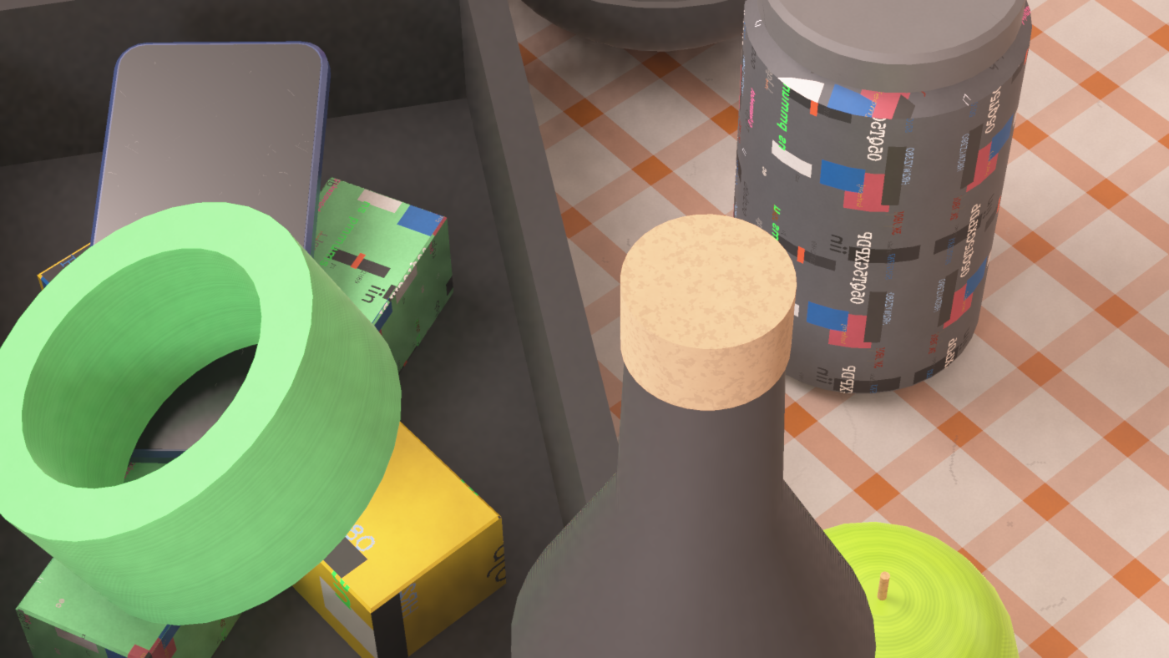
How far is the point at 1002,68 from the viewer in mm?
665

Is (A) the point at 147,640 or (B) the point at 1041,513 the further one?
(B) the point at 1041,513

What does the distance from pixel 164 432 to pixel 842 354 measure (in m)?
0.212

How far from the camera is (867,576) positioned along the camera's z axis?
629mm

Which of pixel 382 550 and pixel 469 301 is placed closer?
pixel 382 550

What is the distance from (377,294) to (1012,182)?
233 mm

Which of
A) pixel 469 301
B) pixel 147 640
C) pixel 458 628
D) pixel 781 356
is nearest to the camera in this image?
pixel 781 356

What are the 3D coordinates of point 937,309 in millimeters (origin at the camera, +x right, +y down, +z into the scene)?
(109, -6, 730)

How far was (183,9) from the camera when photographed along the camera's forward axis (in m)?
0.787

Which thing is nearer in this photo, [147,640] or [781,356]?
[781,356]

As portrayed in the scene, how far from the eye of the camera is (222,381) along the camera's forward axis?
0.700m

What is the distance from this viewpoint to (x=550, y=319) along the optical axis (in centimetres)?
68.7

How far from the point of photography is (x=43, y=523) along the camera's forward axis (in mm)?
614

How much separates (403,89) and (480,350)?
115 mm

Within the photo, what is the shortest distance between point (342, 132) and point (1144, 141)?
28.3 centimetres

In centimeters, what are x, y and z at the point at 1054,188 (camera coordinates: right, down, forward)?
(16.3, -4.9, 81.8)

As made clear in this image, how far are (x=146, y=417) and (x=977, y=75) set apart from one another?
25.9 centimetres

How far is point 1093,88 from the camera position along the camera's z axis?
848 millimetres

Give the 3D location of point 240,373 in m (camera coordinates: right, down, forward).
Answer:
(-0.103, 0.013, 0.701)

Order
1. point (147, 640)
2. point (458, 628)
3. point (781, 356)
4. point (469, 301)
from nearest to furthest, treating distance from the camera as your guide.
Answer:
point (781, 356), point (147, 640), point (458, 628), point (469, 301)

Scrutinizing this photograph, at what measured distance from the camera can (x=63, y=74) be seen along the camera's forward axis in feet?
2.621

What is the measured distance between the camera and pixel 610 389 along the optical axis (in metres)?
0.765

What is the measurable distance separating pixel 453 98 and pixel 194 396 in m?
0.190
